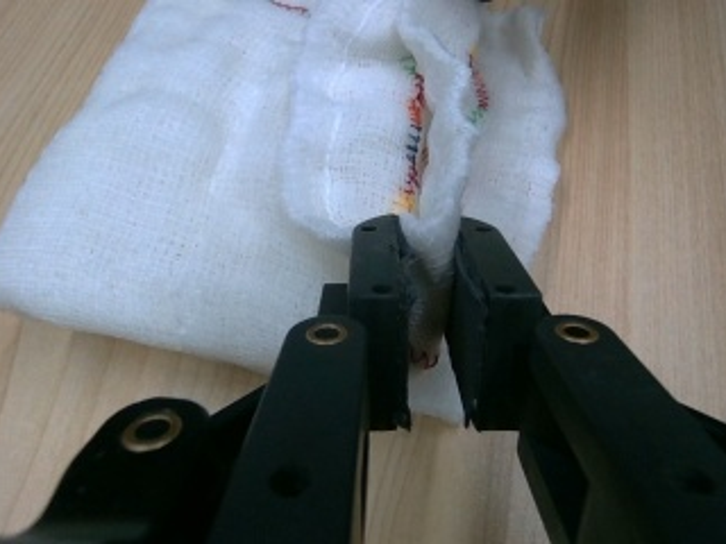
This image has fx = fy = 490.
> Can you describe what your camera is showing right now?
A black two-jawed gripper is at a folded white cloth with colourful stitching, which lies on a light wood-grain surface.
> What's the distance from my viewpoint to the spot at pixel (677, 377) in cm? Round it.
The spot at pixel (677, 377) sits about 12 cm away.
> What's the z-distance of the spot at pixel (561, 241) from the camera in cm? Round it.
Roughly 14 cm.
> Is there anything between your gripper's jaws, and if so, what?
Yes, a fold of white stitched cloth is between the jaws.
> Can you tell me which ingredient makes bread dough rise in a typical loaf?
Yeast
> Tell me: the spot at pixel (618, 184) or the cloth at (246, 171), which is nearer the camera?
Going with the cloth at (246, 171).
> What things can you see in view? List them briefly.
White cloth, wooden surface, black gripper
